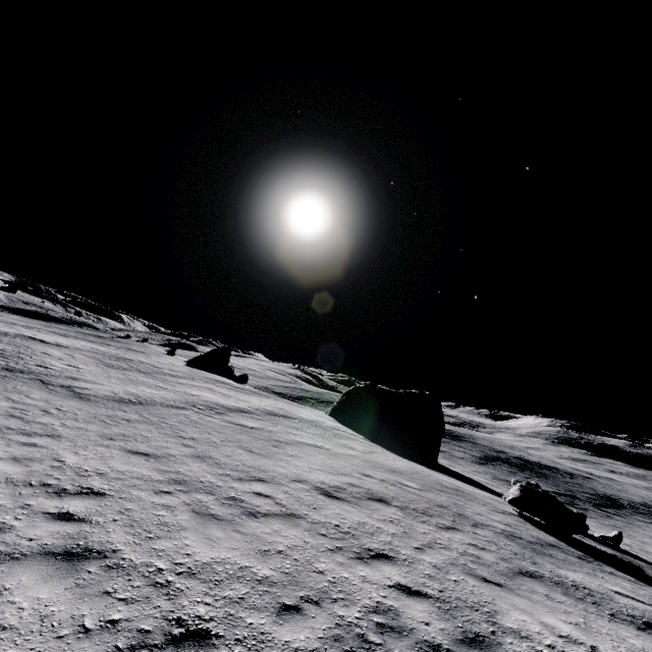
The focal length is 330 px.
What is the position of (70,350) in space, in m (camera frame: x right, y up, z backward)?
(-25.71, -2.51, -32.84)

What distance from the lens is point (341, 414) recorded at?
34625mm

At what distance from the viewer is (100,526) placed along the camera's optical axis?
210 inches

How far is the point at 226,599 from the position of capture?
14.2 ft

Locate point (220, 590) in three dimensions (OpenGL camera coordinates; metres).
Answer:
(-1.45, -3.63, -4.48)

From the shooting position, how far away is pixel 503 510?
13.7 metres

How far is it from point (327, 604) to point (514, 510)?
1374 centimetres

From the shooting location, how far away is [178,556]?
16.4ft

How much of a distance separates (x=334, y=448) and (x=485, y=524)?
7656 millimetres

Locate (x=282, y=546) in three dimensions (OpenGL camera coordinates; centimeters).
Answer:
(-80, -410, -605)

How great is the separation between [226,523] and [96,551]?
2.31m

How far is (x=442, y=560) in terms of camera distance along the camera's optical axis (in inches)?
279

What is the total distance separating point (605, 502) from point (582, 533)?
6294 centimetres

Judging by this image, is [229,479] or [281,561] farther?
[229,479]

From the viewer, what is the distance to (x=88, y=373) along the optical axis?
22141mm

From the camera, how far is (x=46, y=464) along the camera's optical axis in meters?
7.22

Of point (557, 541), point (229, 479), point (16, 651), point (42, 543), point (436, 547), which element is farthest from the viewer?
point (557, 541)

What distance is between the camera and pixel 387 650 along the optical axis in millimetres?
4117

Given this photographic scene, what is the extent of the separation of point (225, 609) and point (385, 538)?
4.47 meters

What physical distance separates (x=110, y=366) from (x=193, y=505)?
27.2 meters

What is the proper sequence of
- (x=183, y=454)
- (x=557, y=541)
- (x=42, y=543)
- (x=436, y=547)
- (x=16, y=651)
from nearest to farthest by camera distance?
(x=16, y=651) < (x=42, y=543) < (x=436, y=547) < (x=183, y=454) < (x=557, y=541)

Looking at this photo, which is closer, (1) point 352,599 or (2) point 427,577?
(1) point 352,599

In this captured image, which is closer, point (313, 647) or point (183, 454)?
point (313, 647)
